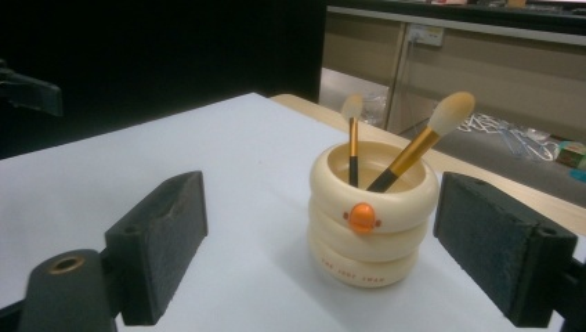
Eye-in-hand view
Which one is farther, camera-wise: the small orange knob near (361, 216) or the surface at (564, 39)?
Answer:
surface at (564, 39)
How much farther off is the surface at (416, 46) than the surface at (300, 143), in mm? Digits only.
Answer:
1311
Order the surface at (237, 20) and the surface at (350, 36) by distance to the camera: which is closest?
Answer:
surface at (237, 20)
Does the surface at (118, 188) appear deeper in the image than the surface at (369, 100)? Reply YES or NO.
Answer:
NO.
